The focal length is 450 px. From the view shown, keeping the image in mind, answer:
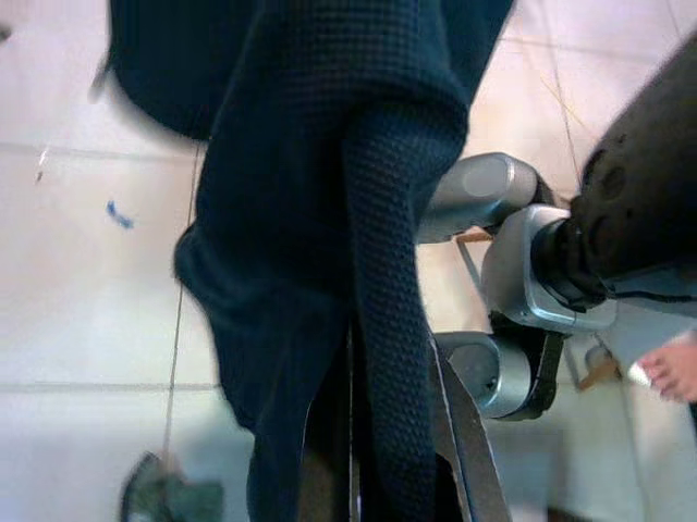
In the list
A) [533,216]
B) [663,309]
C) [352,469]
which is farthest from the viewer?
[533,216]

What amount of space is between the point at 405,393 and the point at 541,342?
1.214 ft

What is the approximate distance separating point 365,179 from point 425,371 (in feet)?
0.099

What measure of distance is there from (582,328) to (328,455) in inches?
14.14

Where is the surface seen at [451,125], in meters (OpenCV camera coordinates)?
(0.016, -0.020, 0.066)

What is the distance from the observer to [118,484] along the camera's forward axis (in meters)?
0.841

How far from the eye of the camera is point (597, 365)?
0.956 metres

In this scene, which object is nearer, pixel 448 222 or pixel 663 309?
pixel 663 309

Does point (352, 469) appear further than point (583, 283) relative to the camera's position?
No

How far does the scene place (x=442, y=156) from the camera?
67mm

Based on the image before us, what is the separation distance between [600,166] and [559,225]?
69 mm

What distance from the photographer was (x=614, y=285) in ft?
0.875

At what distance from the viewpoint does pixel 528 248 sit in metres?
0.358

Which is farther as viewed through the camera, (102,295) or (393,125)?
(102,295)

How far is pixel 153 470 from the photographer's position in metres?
0.857

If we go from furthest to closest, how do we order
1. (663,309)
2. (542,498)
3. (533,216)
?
(542,498), (533,216), (663,309)

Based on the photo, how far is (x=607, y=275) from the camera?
0.268 meters

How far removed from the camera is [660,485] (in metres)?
0.928

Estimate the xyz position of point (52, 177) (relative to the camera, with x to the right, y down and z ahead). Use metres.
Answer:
(-0.662, -0.186, 0.974)

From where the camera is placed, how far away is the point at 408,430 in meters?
0.065

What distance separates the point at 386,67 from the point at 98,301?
39.99 inches

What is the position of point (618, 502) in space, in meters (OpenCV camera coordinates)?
(0.572, 0.514, 0.909)

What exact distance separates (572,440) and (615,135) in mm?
911
